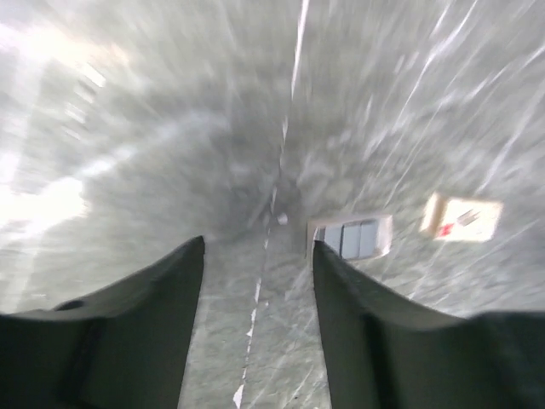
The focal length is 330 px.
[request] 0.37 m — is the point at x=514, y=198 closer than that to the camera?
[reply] Yes.
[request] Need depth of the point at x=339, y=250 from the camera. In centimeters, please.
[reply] About 22.3 cm.
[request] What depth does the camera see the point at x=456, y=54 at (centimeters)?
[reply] About 22.0 cm.
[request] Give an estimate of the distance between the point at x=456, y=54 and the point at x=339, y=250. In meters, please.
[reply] About 0.152 m.
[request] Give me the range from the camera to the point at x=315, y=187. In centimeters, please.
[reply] About 21.5 cm.
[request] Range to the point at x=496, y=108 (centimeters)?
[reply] About 24.5 cm.
